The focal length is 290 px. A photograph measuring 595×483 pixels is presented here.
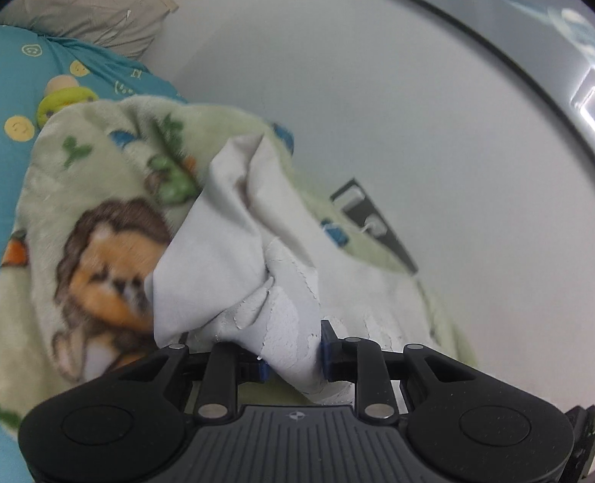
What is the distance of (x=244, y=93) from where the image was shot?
0.800 metres

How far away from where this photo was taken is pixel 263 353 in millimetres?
97

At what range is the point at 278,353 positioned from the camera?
0.328 ft

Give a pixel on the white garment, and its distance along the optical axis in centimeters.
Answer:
[233,257], 11.7 centimeters

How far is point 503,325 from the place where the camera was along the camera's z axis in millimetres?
442

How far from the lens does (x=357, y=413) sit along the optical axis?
0.191ft

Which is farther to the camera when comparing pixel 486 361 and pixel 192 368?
pixel 486 361

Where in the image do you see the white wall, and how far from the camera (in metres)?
(370, 109), 0.607 metres

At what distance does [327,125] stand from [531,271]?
22.44 inches

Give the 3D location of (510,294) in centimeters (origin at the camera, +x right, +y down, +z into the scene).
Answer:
(42.5, 9.7, 44.0)

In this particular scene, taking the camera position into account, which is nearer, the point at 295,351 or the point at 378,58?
the point at 295,351

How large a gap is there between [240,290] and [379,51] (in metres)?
0.745

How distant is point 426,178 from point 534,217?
0.252 m

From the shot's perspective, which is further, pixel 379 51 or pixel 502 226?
pixel 379 51

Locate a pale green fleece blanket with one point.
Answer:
[103,207]

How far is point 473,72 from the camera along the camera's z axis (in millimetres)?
479

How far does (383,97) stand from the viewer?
59.1cm

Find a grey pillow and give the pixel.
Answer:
[95, 21]

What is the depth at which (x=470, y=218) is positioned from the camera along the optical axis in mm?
494

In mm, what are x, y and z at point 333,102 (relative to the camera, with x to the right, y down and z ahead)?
(89, -353, 655)

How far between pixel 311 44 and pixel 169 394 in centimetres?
88.8
